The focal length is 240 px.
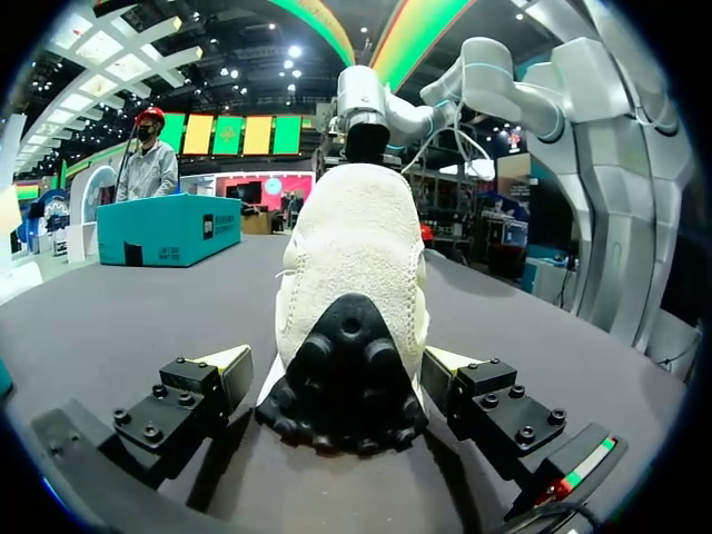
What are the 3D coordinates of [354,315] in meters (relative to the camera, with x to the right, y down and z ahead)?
(0.002, 0.015, 0.070)

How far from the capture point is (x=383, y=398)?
0.240 feet

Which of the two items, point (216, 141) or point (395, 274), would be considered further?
point (216, 141)

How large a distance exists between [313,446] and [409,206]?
0.116 m

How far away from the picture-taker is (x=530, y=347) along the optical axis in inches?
6.57

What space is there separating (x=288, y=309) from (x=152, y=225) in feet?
1.487

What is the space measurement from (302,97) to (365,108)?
6484mm

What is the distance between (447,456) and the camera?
0.077 m

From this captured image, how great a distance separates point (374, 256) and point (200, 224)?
1.567ft

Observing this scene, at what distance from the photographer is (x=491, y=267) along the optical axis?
403.2 centimetres

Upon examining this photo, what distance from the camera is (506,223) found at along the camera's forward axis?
12.790 ft

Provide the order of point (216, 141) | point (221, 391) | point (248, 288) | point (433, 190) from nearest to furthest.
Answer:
1. point (221, 391)
2. point (248, 288)
3. point (433, 190)
4. point (216, 141)

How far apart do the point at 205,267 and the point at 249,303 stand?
0.696ft

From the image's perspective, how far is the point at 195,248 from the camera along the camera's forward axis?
1.327ft

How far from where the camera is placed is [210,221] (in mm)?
474

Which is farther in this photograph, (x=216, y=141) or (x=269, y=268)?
(x=216, y=141)

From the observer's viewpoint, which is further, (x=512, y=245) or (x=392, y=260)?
(x=512, y=245)

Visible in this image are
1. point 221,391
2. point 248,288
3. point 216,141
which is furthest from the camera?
point 216,141

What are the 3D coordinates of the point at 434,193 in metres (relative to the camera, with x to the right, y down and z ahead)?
(1.029, -0.870, 2.580)

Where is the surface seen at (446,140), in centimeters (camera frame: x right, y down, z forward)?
(122.0, -154.9, 243.2)

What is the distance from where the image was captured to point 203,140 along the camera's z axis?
172.24 inches

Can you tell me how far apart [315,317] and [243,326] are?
15.5 cm

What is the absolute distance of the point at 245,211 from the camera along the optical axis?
303.4 cm
